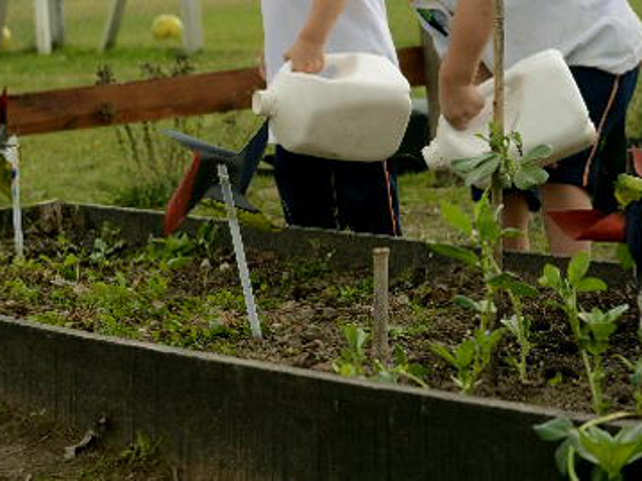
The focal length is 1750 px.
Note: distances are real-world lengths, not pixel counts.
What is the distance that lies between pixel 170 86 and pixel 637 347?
142 inches

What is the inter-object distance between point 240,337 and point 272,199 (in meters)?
3.37

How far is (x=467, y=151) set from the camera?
3.96m

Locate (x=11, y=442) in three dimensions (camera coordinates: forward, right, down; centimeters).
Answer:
(351, -62, 41)

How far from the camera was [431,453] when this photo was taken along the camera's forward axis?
269 centimetres

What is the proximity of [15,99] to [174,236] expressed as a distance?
168 centimetres

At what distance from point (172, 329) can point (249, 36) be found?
12542mm

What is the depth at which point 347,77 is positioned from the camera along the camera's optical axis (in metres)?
4.30

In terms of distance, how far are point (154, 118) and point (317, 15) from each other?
94.2 inches

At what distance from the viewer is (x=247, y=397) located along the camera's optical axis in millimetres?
3023

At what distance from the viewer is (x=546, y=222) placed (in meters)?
4.55

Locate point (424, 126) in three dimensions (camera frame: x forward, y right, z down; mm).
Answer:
(7724, 458, -506)

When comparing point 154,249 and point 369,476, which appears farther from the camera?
point 154,249

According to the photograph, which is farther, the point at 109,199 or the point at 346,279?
the point at 109,199

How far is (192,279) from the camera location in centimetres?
450

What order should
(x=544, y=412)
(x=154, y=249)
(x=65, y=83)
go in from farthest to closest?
(x=65, y=83) > (x=154, y=249) > (x=544, y=412)

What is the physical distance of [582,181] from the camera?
4.35 m

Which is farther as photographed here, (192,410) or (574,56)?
(574,56)

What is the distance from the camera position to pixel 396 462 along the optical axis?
2.75 meters

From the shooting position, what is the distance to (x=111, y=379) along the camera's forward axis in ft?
10.9

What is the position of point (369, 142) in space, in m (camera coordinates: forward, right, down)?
(4.34, 0.12, -0.24)

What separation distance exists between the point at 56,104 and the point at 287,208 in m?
1.91

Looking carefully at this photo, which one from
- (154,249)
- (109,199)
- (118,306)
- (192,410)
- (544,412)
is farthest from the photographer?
(109,199)
